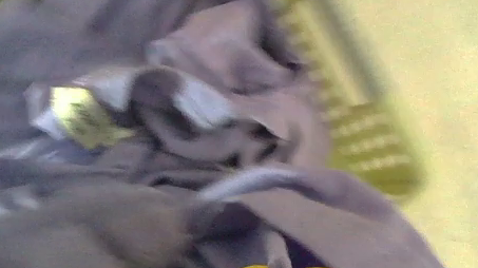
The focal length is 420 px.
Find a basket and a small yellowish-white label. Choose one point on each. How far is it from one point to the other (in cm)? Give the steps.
Basket: at (374, 147), depth ≈ 28.6 cm
Small yellowish-white label: at (81, 115), depth ≈ 21.2 cm
Gap in the image plane ≈ 16.7 cm
Depth gap = 28.6 - 21.2 = 7.4 cm
Straight-line distance = sqrt(gap in the image plane^2 + depth gap^2) = sqrt(16.7^2 + 7.4^2) = 18.3 cm
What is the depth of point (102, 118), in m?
0.217
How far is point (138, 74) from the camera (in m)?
0.213
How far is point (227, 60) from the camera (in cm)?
25.1
